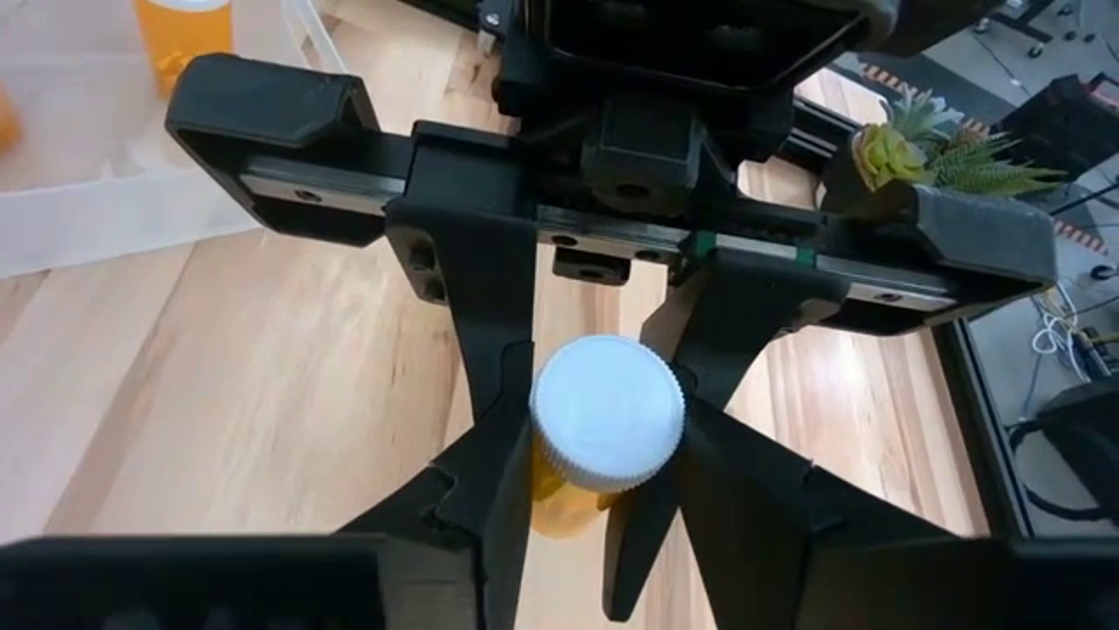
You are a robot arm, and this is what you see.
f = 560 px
The estimated depth of the bottle near <184, 25> from the camera is 26 cm.
The z-distance from the camera to the white cap near <607, 396> is 9 cm.
